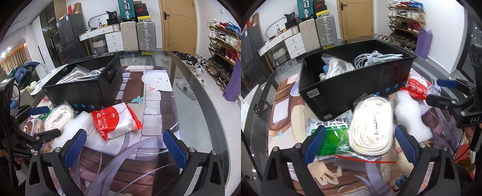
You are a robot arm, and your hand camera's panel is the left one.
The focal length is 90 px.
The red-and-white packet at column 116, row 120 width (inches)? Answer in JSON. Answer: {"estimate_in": 2.5}
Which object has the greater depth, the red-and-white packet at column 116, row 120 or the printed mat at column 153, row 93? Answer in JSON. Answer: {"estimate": "printed mat"}
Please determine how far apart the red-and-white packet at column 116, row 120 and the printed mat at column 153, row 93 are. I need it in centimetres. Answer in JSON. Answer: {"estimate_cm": 10.8}
